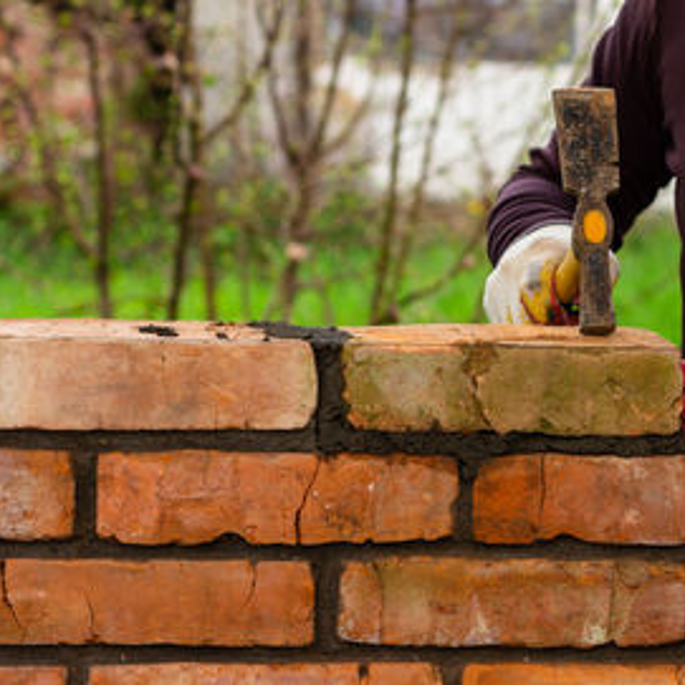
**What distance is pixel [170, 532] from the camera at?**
About 4.7 feet

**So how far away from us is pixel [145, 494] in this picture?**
About 4.7 feet

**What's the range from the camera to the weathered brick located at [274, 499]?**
About 4.7 feet

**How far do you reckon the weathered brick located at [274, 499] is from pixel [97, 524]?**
About 0.4 feet

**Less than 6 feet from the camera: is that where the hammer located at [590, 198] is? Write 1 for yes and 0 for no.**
1

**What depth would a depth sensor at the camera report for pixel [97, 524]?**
About 4.7 feet

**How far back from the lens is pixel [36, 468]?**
About 4.6 feet

